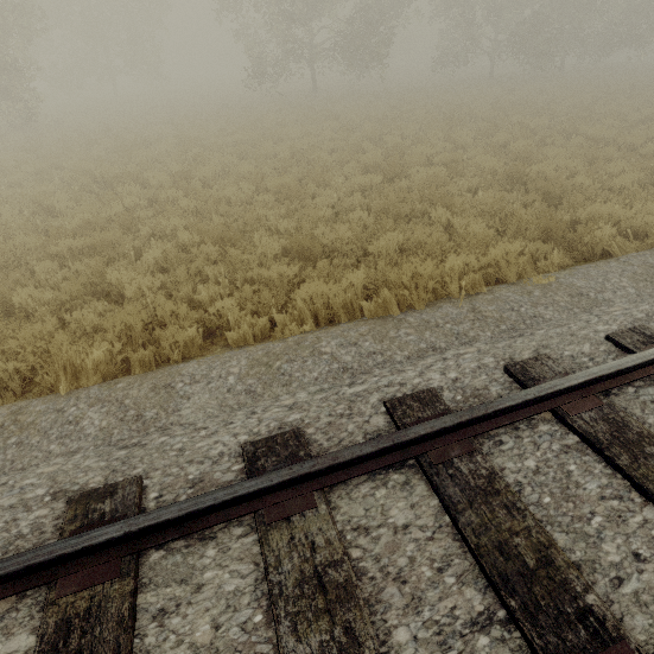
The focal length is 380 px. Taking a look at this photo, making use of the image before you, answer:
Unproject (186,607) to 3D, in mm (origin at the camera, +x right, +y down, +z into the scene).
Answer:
(-792, 1573, 2214)

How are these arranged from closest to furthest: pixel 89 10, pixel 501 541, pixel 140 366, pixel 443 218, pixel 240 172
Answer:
1. pixel 501 541
2. pixel 140 366
3. pixel 443 218
4. pixel 240 172
5. pixel 89 10

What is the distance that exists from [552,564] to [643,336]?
8.89 ft

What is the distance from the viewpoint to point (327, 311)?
5136 millimetres

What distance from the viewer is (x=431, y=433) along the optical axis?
2.81 m

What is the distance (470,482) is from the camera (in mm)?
2674

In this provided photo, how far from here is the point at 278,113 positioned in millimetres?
21764

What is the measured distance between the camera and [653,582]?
2.23 m

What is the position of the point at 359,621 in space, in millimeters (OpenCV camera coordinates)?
(167, 1544, 2086)

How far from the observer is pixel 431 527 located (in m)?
2.50

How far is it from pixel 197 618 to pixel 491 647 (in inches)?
61.4

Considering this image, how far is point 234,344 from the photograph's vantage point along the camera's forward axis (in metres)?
4.87

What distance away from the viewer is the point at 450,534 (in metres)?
2.47

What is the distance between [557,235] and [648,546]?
5325 millimetres

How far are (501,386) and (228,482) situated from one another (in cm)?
244

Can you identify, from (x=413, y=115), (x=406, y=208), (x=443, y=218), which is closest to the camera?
(x=443, y=218)

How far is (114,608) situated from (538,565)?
7.86 ft

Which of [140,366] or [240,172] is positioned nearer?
[140,366]

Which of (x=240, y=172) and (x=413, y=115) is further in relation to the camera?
(x=413, y=115)

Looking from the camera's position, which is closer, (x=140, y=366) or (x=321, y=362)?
(x=321, y=362)

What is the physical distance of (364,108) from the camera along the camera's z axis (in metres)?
20.8

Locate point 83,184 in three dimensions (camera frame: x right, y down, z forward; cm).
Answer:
(-697, -410, 1057)

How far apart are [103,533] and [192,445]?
2.80 ft
